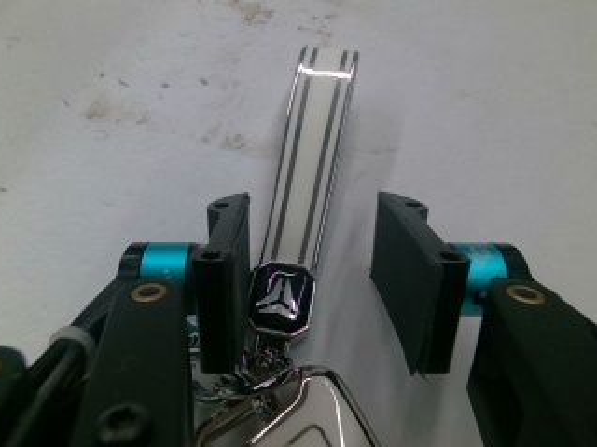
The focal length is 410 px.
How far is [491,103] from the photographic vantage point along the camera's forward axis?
0.143 m

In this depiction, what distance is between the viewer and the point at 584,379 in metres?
0.055

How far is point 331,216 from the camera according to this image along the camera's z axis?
11.9 cm

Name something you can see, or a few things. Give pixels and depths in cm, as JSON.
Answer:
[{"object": "shiny metal fob", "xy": [293, 419], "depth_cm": 7.9}, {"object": "black emblem", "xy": [280, 298], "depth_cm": 9.8}]

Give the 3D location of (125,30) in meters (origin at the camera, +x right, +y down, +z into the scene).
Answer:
(-0.070, -0.078, 0.159)

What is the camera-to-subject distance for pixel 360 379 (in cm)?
9.8

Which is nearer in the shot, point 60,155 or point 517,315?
point 517,315

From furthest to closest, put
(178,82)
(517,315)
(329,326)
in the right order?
(178,82)
(329,326)
(517,315)

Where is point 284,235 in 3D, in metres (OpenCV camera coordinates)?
(-0.004, 0.003, 0.106)

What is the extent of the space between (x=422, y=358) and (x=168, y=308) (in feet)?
0.161

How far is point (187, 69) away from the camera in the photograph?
0.149 metres

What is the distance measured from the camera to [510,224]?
0.392ft

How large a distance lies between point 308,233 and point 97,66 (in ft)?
0.356

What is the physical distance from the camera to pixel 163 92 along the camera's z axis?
14.3 centimetres

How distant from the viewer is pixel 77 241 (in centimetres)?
11.3

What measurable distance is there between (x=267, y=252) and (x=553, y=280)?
3.04 inches

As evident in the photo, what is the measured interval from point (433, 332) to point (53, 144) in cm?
12.9

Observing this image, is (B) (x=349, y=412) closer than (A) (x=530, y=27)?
Yes
